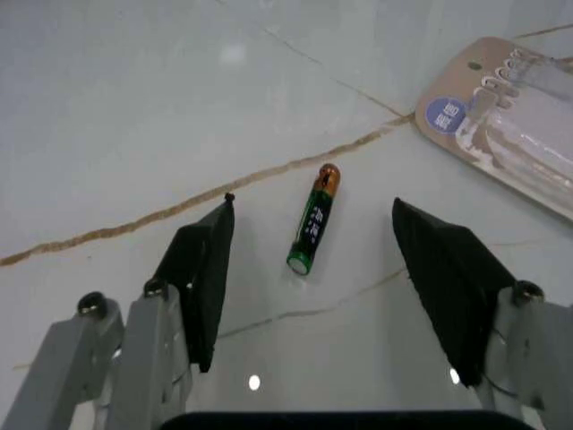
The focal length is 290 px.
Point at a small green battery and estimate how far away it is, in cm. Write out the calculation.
Pixel: (312, 228)
Edge pixels: (302, 214), (327, 223)
Size in pixels = √((327 - 302)² + (223 - 214)²) = 27 px
Physical size ≈ 1.1 cm
Depth = focal length · physical size / size in pixels = 290 · 1.1 / 27 = 11.8 cm
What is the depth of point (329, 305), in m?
0.110
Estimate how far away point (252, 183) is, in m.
0.143
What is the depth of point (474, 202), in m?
0.128
